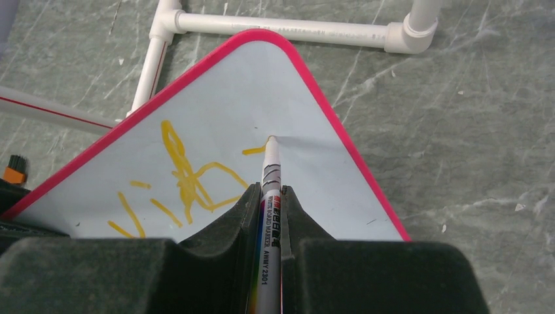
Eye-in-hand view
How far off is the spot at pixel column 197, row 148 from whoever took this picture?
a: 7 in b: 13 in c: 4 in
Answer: a
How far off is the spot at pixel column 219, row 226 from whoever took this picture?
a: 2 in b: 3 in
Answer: b
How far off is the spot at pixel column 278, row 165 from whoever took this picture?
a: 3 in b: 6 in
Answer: b
